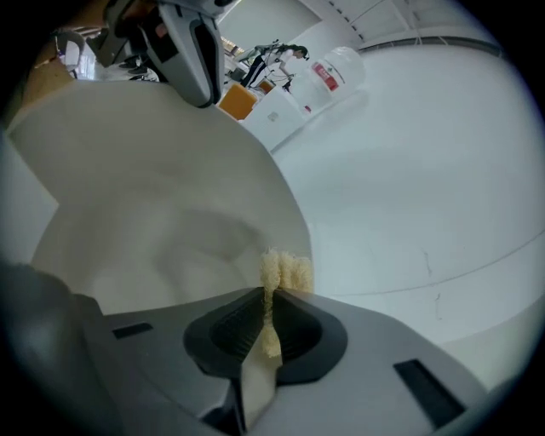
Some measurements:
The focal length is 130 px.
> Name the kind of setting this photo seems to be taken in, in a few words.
Indoors, possibly a lab or workshop.
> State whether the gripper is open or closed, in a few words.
Closed on an object.
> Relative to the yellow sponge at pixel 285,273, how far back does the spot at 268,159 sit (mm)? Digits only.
31
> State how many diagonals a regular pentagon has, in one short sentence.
A regular pentagon has five diagonals.
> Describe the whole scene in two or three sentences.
A wide-angle wrist camera view shows gripper jaws at the bottom holding a pale yellow, spongy-looking piece in front of a large, smooth, pale grey surface. A white surface fills the right side, with a clear container bearing a red label near the top. Part of another grey and black device and assorted clutter can be seen at the upper left and top.
